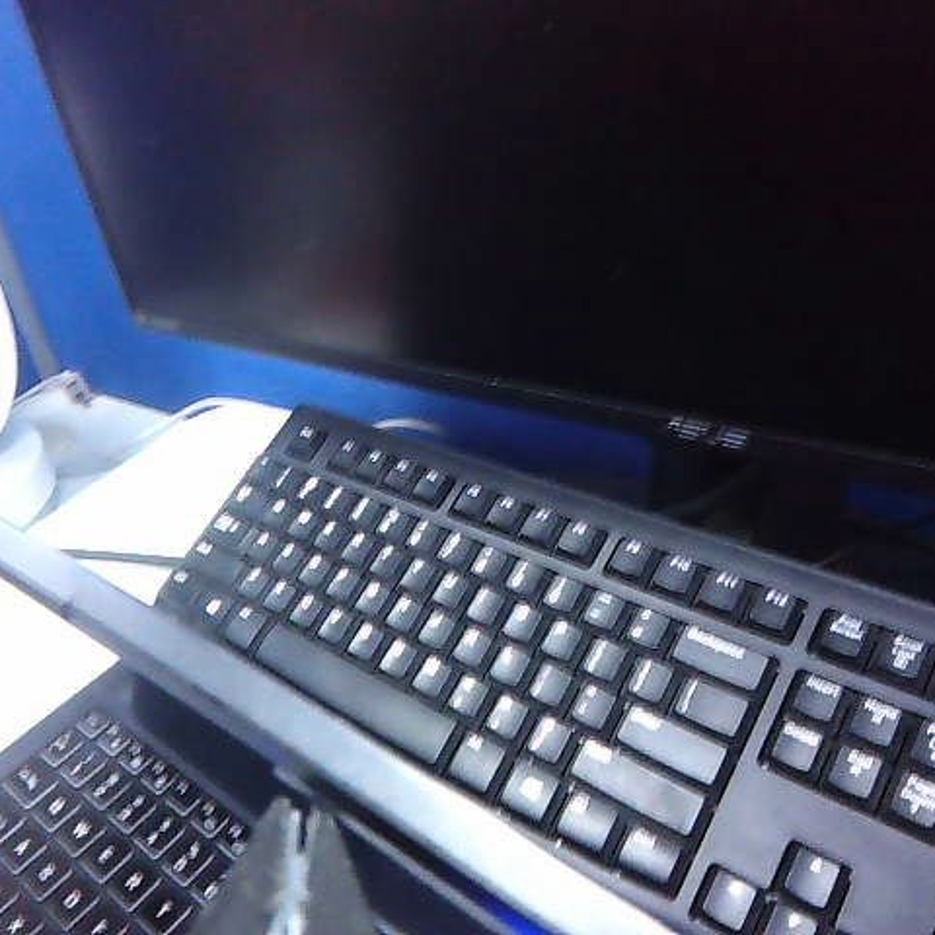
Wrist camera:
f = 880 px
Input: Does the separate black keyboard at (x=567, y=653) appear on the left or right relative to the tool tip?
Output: right
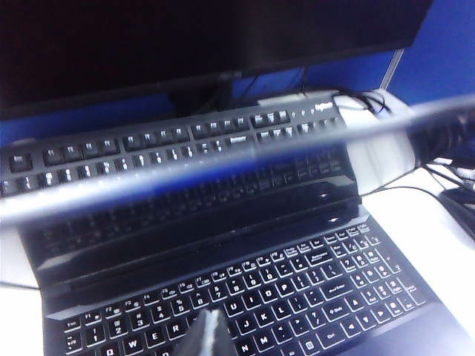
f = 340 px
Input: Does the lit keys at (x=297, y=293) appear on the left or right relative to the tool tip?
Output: right
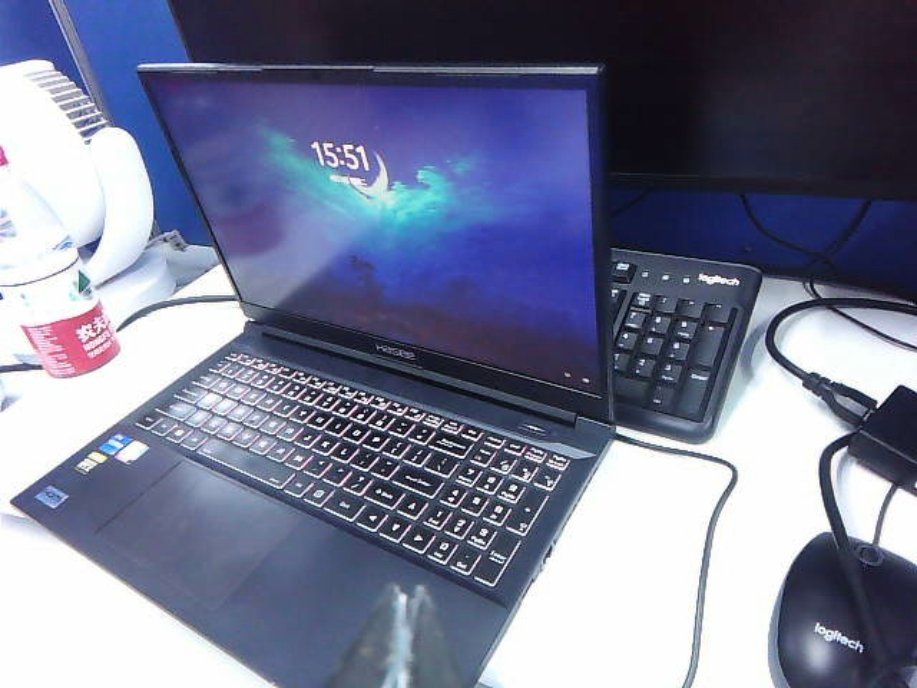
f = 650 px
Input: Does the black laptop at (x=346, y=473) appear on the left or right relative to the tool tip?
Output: left
